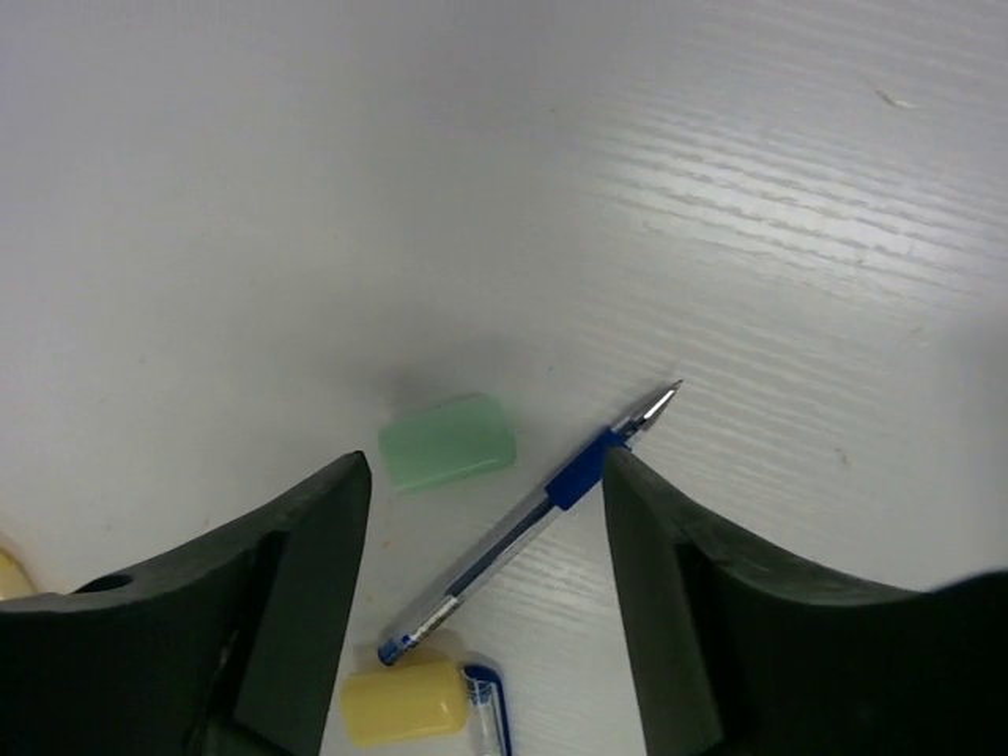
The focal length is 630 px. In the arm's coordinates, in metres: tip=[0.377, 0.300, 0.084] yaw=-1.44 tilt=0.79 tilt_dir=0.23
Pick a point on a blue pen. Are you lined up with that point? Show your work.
Blue pen: at (578, 476)
Where the gripper would land if it went straight down: (507, 429)
Gap right in the picture ≈ 0.022 m
Gap up in the picture ≈ -0.015 m
Picture right, in the arm's axes = (cos(yaw), sin(yaw)) = (cos(-1.44), sin(-1.44)) = (0.130, -0.991)
Picture up, in the arm's axes = (-sin(yaw), cos(yaw)) = (0.991, 0.130)
Move = gap right × picture right + gap up × picture up = 0.022 × (0.130, -0.991) + (-0.015) × (0.991, 0.130) = (-0.012, -0.024) m
New position = tip + move = (0.377, 0.300) + (-0.012, -0.024) = (0.365, 0.276) m
Distance to move = √((-0.012)² + (-0.024)²) = 0.027 m
Lined up (within 0.02 m)? 0.027 ≥ 0.02, so no
